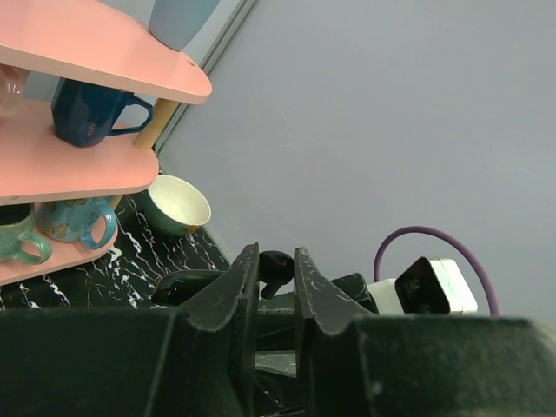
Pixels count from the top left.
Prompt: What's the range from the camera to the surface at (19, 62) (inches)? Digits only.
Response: 10.3

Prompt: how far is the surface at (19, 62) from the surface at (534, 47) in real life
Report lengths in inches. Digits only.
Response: 28.4

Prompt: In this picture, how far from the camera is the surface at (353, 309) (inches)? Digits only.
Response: 3.3

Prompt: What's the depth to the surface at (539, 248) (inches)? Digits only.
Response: 23.2

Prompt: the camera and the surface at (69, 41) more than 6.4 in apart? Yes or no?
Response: yes

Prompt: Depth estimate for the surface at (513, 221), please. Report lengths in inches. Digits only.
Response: 23.7

